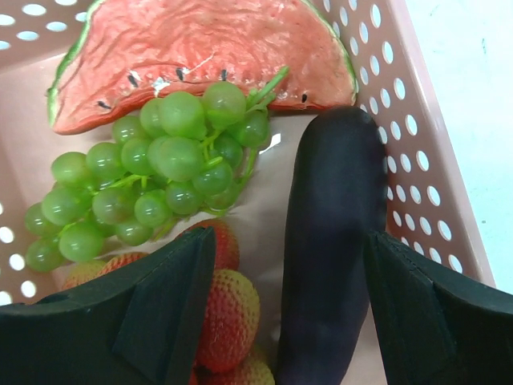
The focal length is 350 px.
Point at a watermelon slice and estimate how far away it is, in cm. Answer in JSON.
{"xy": [156, 47], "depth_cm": 16.0}
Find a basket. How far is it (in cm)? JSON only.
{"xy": [18, 34], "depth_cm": 16.6}
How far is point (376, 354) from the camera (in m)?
0.211
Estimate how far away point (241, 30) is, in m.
0.160
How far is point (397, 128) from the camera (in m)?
0.149
